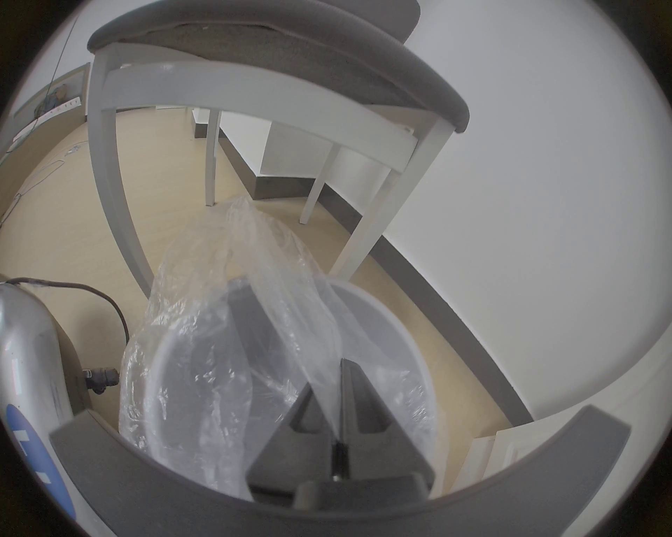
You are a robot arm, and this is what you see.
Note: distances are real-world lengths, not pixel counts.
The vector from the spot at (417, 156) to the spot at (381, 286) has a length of 47.4 centimetres.
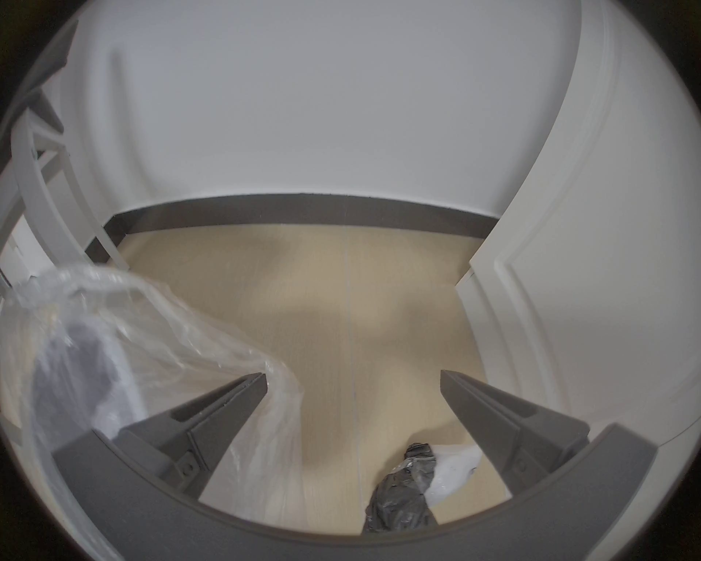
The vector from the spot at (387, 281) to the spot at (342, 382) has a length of 23.0 centimetres.
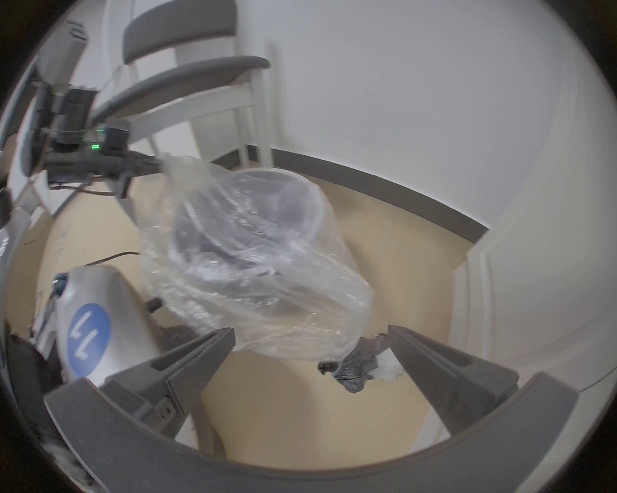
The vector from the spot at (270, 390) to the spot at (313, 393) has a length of 8.4 centimetres.
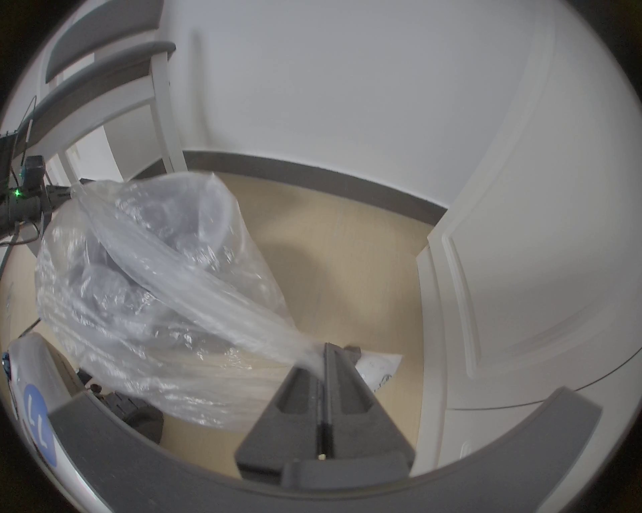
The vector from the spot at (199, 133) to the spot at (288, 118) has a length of 39.2 centimetres.
